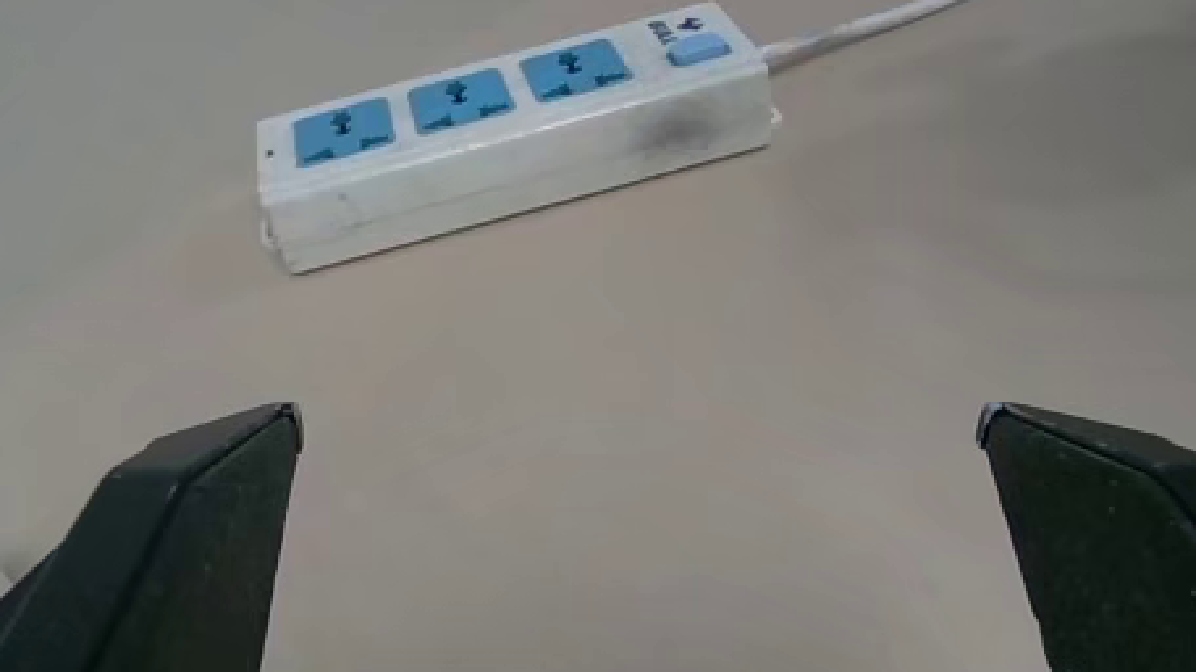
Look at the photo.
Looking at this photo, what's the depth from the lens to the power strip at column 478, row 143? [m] 0.316 m
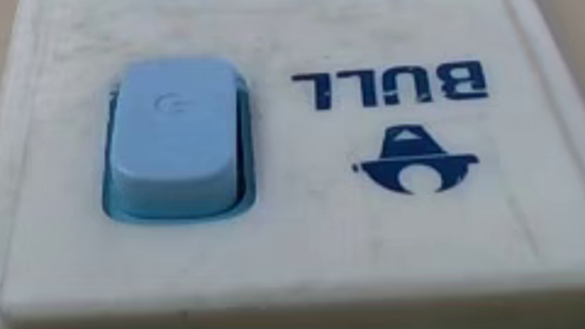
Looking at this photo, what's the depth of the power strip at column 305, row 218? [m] 0.078 m
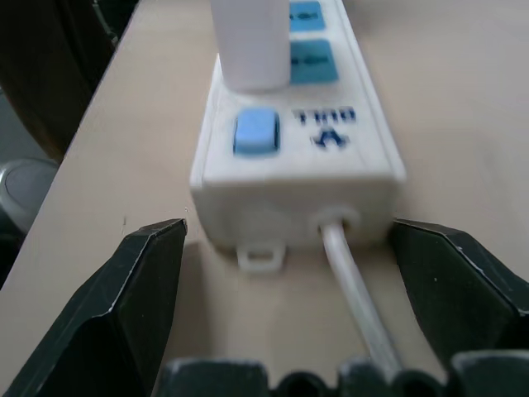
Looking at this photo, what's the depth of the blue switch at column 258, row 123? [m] 0.089 m
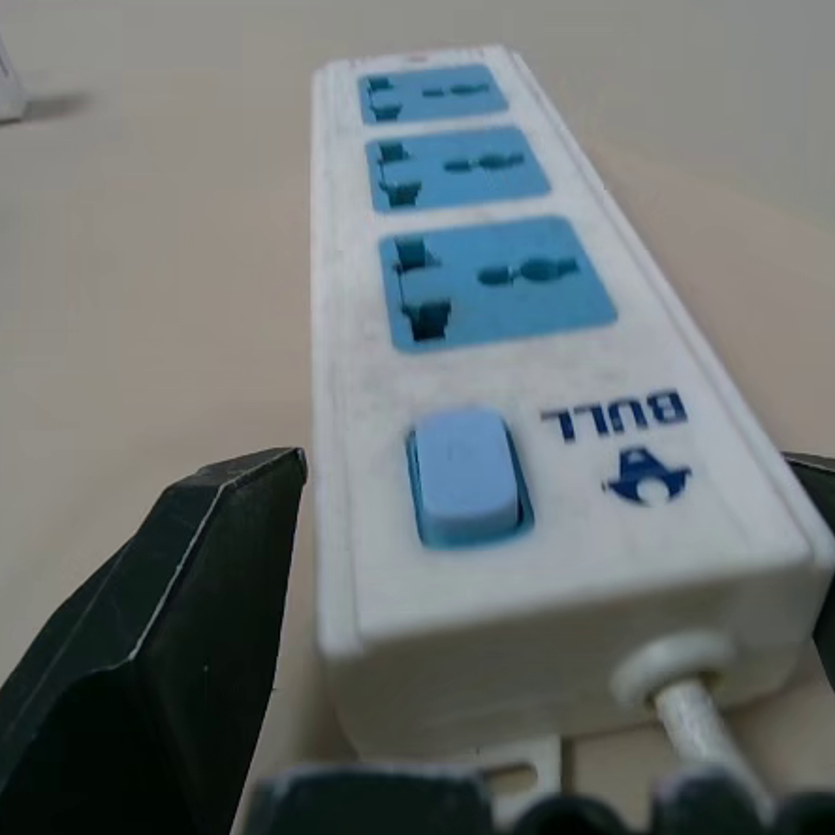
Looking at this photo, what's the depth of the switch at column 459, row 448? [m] 0.082 m
